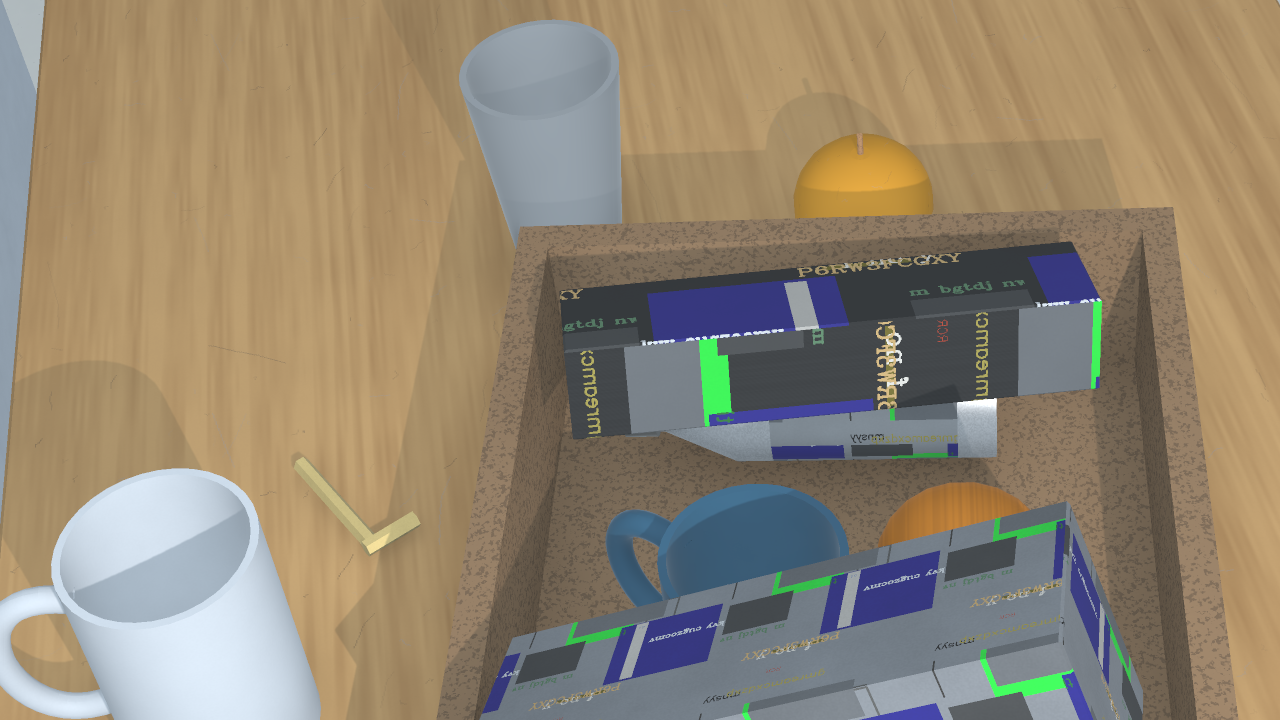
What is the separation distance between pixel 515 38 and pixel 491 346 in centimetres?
13.3

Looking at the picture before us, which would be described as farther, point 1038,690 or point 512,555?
point 512,555

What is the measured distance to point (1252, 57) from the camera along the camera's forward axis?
1078mm

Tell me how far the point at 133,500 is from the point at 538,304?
0.177 m

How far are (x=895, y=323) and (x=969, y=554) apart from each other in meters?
0.160

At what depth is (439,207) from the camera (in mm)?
1065

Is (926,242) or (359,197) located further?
(359,197)

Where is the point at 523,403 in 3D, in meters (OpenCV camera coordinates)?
(-0.044, 0.016, 0.864)

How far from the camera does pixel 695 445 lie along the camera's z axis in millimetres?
938

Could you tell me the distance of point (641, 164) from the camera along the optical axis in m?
1.071

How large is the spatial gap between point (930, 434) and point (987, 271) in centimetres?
7.1

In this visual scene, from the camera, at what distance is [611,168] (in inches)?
38.78

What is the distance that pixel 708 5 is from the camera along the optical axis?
1.153m

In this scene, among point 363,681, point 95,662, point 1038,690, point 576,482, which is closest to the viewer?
point 1038,690

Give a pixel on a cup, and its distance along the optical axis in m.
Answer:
[554,147], 0.955 m

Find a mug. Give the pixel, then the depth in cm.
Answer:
(158,574), 85.1 cm

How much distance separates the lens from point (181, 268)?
1.055 metres

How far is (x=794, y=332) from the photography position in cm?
83.3

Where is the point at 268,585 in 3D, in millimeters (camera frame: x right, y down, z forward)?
(-130, 79, 803)
